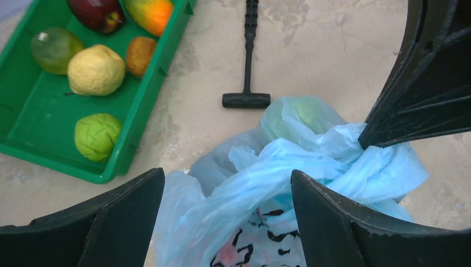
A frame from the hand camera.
Is nudging the small brown-orange fruit seen at (141,47) to the left in the camera frame the way to close the gap between it and the gripper? Answer: no
If the small brown-orange fruit seen at (141,47) were slid left in the camera's view with the gripper held still, would the two get closer? Answer: no
